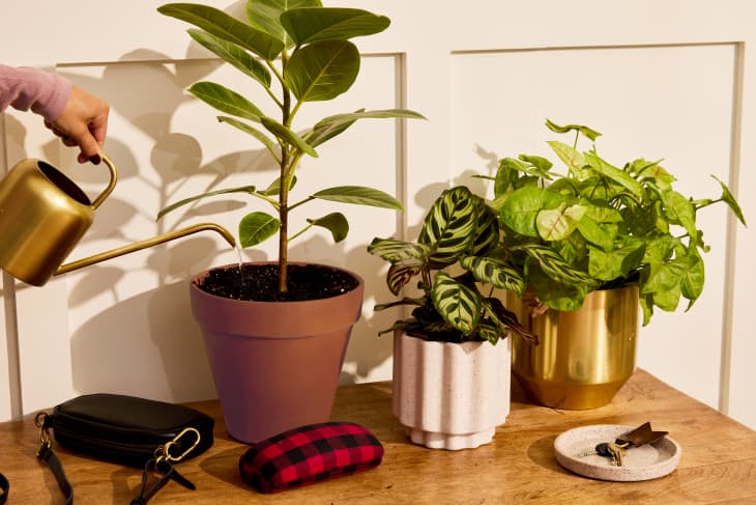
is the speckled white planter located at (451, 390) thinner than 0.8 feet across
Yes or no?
yes
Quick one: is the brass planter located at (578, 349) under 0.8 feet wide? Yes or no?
yes
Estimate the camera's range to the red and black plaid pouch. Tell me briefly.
Close to 5.2 feet.
